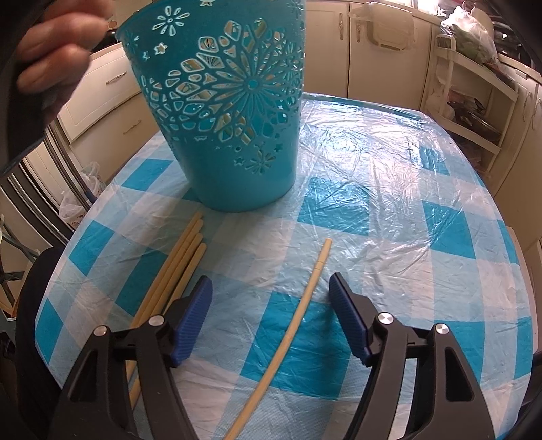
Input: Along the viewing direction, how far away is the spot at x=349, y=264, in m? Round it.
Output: 0.13 m
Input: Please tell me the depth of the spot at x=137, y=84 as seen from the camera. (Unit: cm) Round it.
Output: 79 cm
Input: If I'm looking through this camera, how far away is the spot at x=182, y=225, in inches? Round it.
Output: 6 in
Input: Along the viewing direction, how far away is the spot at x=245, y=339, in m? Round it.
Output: 0.11 m
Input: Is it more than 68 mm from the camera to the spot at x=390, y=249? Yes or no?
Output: yes
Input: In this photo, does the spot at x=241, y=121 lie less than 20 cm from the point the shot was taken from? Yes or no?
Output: yes
